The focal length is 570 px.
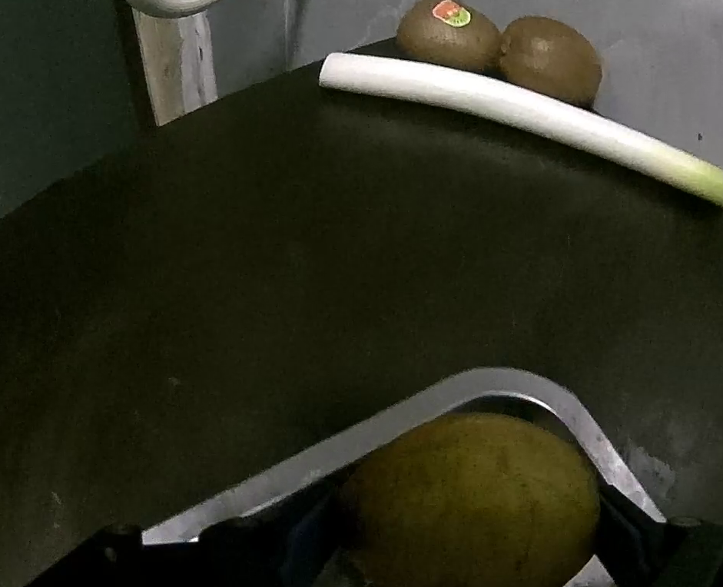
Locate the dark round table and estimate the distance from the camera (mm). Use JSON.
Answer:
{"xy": [228, 285], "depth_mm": 240}

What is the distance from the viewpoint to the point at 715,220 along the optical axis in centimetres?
27.7

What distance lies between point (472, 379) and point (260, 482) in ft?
0.267

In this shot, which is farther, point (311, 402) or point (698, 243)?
point (698, 243)

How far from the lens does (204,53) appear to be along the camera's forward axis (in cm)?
56.5

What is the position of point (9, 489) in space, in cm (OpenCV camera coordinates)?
(-14.3, 7.0, 18.4)

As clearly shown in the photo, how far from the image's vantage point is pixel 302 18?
1.842 feet

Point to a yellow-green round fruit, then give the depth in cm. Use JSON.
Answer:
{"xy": [472, 512], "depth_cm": 11.9}

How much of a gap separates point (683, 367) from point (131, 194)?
0.277 m

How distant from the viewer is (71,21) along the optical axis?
0.739 m

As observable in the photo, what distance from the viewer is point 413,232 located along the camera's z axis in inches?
10.20

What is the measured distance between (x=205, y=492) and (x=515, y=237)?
176 mm

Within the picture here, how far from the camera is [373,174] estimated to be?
0.925ft

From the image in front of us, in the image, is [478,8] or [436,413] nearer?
[436,413]

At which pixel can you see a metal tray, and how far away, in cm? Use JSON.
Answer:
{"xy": [582, 425], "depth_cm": 18.5}

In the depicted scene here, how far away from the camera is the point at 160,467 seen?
19.2 cm

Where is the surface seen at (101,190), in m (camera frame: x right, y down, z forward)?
(-0.138, -0.055, 0.275)

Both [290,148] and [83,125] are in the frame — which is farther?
[83,125]

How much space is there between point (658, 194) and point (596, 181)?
1.49 inches

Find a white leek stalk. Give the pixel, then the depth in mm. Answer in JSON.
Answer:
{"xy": [522, 113], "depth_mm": 294}

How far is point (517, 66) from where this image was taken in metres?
0.297
